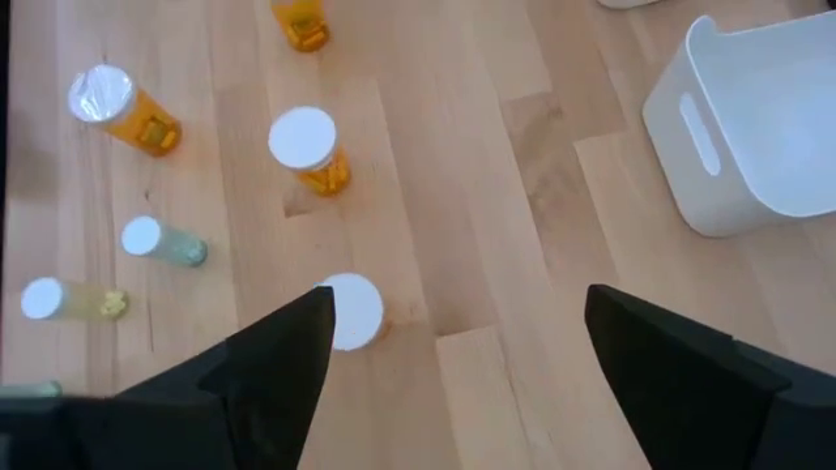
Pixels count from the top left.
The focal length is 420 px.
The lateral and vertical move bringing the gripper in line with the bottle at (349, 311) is 5.2 centimetres left and 7.3 centimetres down.
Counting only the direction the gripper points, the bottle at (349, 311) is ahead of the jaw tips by 12.1 centimetres.
